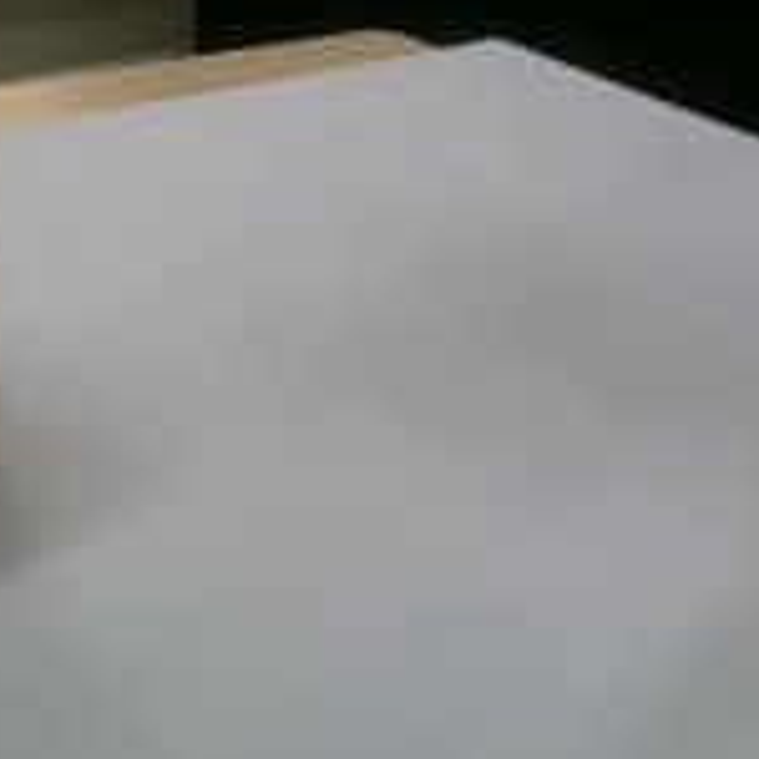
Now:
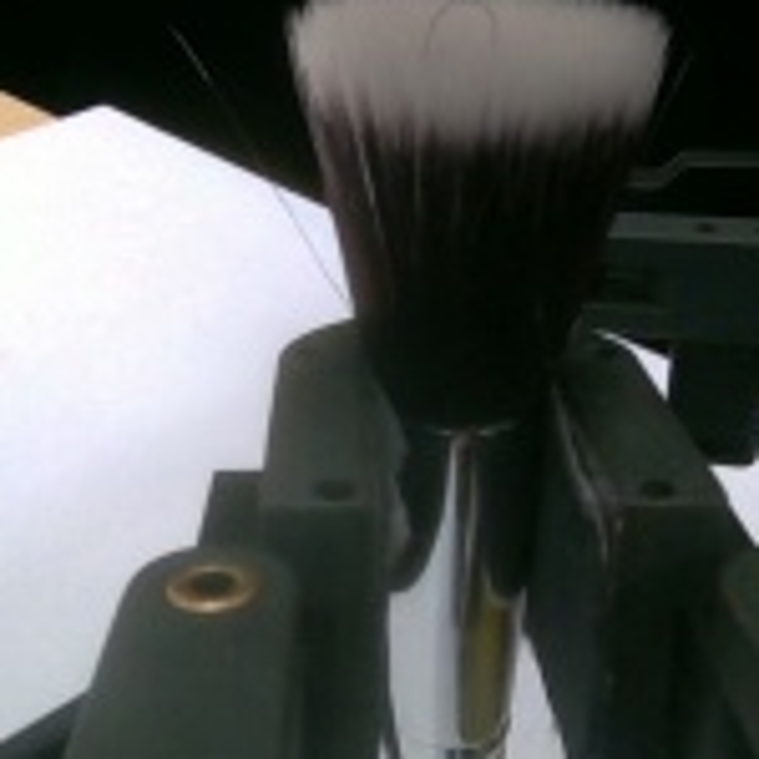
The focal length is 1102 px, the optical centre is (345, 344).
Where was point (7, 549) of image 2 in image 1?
[448, 267]
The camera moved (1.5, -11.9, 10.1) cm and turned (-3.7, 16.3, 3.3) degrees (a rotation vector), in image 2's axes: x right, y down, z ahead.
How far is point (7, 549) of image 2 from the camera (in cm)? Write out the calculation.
Match in image 1: (448, 267)
Lens distortion: small
With the camera's turn undone = (448, 267) rotated by (3.7, -16.3, -3.3) degrees = (124, 196)
Parallax in y = 196 − 549 = -353 px
Pixels from centre = 196 − 344 = -148 px
Depth = (focal length × move down − pixels from centre × move ahead) / parallax = (1102 × (-11.9) − (-148) × 10.1) / (-353) = (-13113.8 − (-1494.8)) / (-353) = -11619 / (-353) = 32.9 cm
